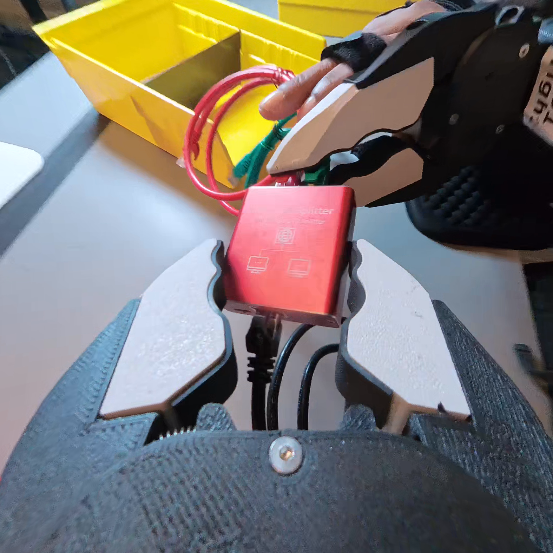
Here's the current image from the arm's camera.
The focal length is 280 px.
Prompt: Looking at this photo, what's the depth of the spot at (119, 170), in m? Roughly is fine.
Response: 0.37 meters.

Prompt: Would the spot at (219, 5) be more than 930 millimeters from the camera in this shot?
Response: No.

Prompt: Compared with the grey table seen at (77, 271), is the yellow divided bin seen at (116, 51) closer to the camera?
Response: No.

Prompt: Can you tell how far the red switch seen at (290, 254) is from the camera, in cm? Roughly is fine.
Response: 12 centimeters.

